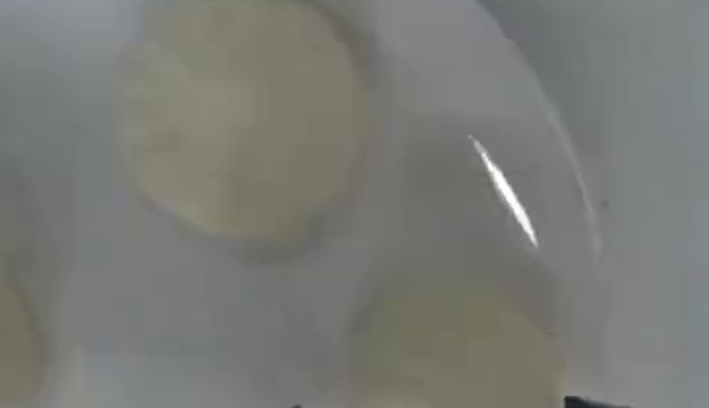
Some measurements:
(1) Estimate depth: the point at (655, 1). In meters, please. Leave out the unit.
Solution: 0.282
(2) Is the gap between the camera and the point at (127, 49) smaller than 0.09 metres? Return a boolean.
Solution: False
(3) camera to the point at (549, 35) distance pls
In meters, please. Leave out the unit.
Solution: 0.267
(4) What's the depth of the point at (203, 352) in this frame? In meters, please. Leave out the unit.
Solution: 0.224
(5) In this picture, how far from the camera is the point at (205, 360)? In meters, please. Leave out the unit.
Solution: 0.224
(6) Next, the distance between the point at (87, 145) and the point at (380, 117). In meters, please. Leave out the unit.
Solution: 0.096
